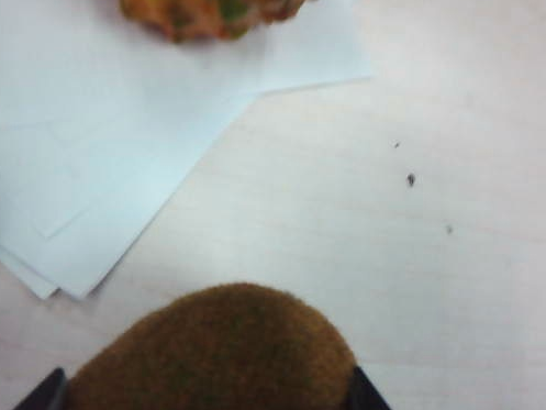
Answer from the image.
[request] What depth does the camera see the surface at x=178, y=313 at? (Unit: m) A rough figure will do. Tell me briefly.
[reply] Approximately 0.10 m.
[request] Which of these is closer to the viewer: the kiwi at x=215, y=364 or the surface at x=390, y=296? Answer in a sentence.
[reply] The kiwi at x=215, y=364 is nearer the lens.
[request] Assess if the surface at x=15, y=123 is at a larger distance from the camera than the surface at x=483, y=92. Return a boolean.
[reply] False
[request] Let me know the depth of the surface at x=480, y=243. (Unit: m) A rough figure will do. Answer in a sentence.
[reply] The depth is 0.20 m.
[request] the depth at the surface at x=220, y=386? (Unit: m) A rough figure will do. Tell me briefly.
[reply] About 0.09 m from the camera.
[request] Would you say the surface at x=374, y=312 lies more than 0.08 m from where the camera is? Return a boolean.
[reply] True
